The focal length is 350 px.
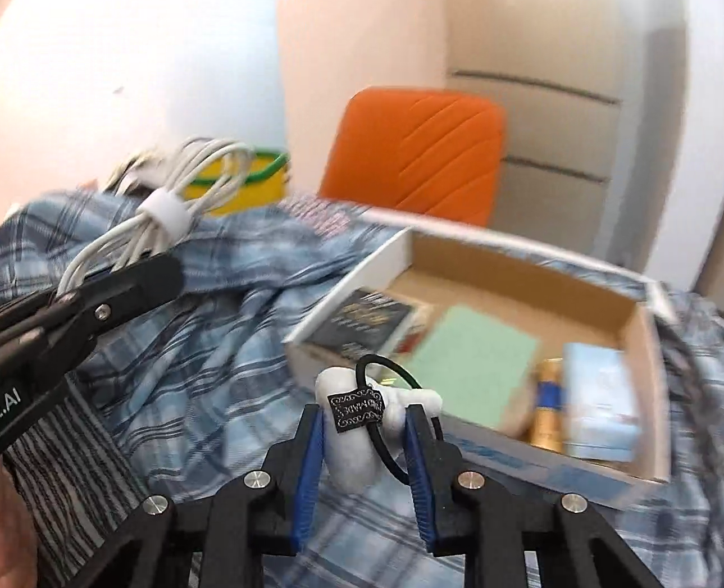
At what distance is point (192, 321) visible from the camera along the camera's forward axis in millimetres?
260

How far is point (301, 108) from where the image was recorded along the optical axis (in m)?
1.580

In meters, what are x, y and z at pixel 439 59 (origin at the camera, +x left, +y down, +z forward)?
(-0.322, -1.007, 1.194)

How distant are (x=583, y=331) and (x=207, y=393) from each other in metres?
0.308

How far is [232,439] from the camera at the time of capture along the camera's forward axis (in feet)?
0.594

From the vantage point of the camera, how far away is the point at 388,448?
115 millimetres

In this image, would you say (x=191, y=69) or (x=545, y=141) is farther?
(x=191, y=69)

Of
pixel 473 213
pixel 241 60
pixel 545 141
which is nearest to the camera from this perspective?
pixel 473 213

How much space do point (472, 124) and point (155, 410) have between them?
495 mm

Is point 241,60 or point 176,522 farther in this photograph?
point 241,60

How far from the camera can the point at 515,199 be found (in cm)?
95.0

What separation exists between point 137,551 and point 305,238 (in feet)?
1.153

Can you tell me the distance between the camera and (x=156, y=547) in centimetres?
4.7

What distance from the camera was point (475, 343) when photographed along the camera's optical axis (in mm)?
219

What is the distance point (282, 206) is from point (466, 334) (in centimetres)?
29.2

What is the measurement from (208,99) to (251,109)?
484mm

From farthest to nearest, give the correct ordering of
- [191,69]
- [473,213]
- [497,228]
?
[191,69], [497,228], [473,213]

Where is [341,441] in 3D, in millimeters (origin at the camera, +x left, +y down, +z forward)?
(7, 50, 109)

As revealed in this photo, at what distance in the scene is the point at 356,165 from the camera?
1.979ft

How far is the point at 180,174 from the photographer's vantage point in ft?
0.405

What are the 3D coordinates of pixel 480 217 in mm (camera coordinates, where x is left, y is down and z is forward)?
(-161, -107, 446)

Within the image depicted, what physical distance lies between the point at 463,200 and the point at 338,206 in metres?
0.173

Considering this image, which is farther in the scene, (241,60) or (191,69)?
(241,60)
